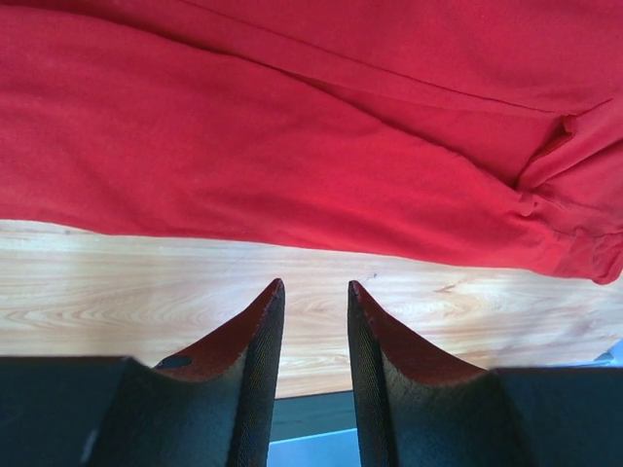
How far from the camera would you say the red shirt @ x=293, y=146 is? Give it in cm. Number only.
22.8
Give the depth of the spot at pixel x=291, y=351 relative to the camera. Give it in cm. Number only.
39.6
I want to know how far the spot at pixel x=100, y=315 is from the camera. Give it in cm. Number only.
28.5
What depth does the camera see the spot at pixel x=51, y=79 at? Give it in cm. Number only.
17.1
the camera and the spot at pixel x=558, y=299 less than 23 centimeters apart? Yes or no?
No
